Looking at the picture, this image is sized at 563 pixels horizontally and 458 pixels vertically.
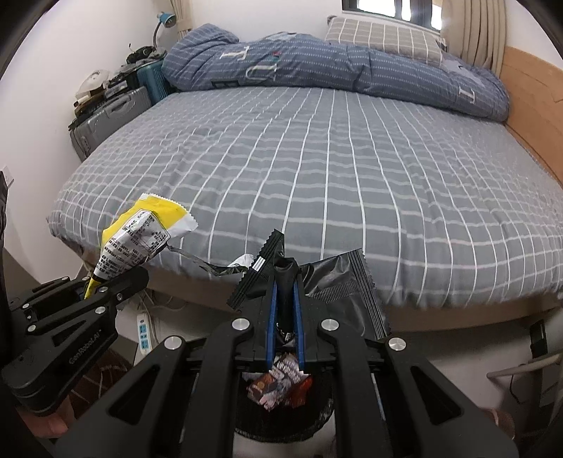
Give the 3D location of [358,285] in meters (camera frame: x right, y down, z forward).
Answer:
(0.045, 0.035, 0.130)

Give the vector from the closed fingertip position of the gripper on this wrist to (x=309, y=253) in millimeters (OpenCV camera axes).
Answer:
(26, -9, 125)

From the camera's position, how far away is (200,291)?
401 mm

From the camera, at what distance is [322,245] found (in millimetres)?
254

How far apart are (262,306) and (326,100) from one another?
783 mm

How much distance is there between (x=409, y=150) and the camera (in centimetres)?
40.3

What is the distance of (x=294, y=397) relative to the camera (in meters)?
0.46

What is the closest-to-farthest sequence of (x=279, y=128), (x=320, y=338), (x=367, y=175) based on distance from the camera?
(x=320, y=338) → (x=367, y=175) → (x=279, y=128)

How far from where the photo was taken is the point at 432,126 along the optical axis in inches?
21.24

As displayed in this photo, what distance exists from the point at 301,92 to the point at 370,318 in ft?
2.82

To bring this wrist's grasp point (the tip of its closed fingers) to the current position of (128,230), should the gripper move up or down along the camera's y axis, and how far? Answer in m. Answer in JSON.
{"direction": "up", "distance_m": 0.036}

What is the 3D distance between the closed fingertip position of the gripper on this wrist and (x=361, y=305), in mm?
46

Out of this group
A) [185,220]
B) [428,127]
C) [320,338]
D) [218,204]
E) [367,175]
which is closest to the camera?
[320,338]

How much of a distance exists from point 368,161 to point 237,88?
82.2cm

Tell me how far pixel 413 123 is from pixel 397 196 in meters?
0.44

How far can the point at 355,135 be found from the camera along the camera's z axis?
1.447ft

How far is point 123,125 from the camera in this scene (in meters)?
0.75

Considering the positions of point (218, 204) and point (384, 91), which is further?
point (384, 91)

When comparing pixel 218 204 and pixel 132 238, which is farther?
pixel 218 204

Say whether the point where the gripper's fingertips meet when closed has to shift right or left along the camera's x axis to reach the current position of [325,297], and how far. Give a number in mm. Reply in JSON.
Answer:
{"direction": "right", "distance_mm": 23}

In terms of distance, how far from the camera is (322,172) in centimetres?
34.4

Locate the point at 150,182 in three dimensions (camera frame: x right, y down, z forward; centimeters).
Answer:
(-27.1, -9.4, 36.5)

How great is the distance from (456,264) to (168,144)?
2.096ft

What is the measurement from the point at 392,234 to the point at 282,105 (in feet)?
1.85

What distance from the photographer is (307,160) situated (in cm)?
37.4

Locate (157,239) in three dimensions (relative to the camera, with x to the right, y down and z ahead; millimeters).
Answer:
(-94, 7, 138)

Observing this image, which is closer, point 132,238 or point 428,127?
point 132,238
